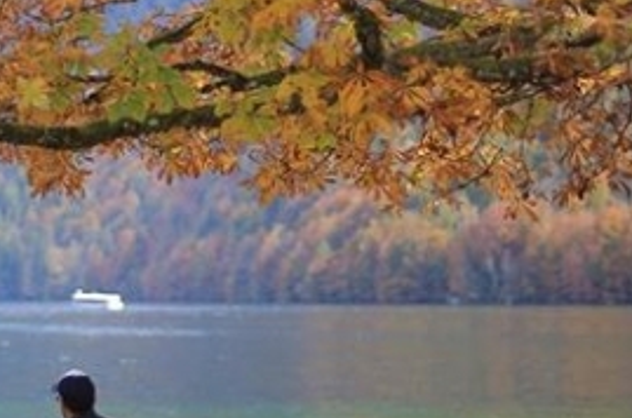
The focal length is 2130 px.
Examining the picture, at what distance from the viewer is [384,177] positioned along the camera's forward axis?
17.4 meters

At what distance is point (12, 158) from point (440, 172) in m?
3.57

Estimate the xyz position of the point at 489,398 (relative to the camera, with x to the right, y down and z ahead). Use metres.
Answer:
(5.70, 6.21, 70.14)

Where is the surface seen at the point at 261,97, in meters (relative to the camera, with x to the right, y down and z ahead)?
(-0.32, -0.66, 12.53)

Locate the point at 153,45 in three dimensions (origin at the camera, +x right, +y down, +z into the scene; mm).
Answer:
(-1065, -1074, 13957)

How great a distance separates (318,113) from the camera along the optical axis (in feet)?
39.5

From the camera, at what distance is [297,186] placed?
1772cm

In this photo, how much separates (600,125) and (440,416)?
4342cm

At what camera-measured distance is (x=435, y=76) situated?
12.6 m

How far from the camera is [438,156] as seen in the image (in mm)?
17341

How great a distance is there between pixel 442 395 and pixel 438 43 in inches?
2360

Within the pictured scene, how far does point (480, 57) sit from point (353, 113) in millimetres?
1042

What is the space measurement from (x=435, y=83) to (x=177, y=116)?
77.6 inches

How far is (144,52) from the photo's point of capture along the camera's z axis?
42.9 ft

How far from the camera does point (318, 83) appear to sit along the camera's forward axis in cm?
1201

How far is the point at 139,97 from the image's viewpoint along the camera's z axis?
13.2 meters

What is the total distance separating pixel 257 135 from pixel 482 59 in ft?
4.61

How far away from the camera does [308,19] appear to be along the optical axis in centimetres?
1885
